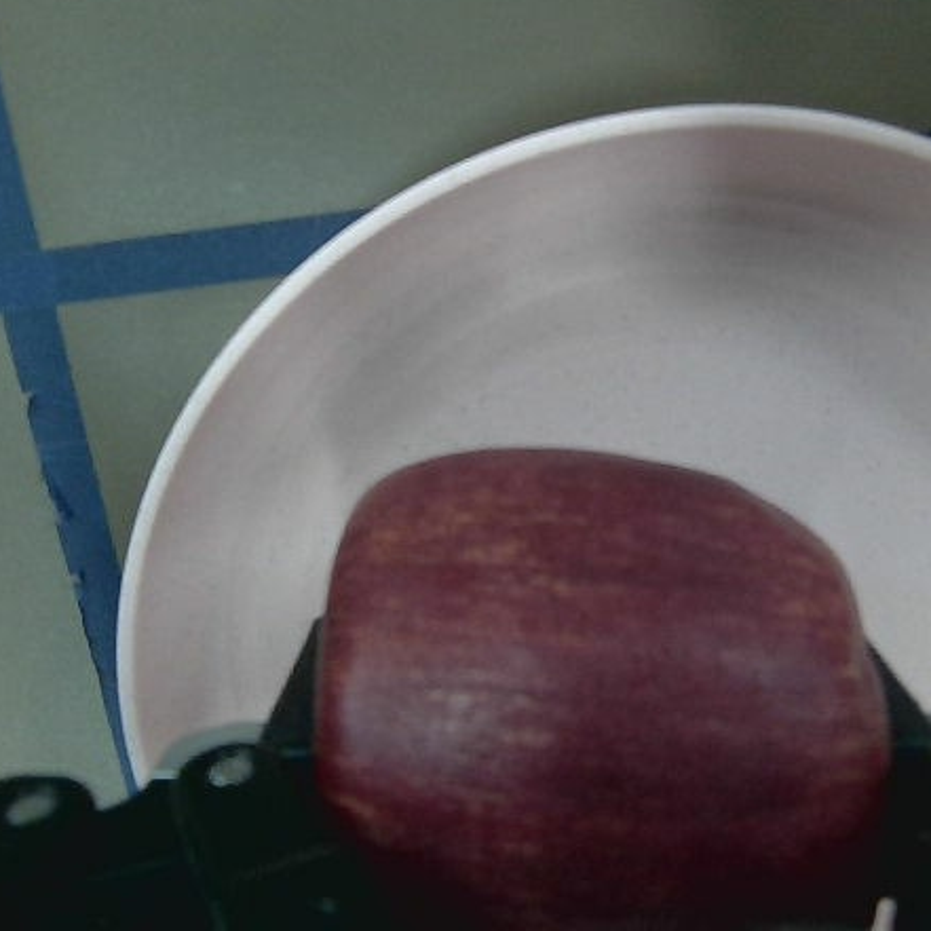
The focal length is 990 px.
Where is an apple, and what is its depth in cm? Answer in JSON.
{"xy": [602, 704], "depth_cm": 10.7}
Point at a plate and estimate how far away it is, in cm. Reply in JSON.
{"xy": [813, 307], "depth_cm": 17.8}
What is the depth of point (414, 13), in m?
0.168
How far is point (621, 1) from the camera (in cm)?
16.8
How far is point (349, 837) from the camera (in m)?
0.104
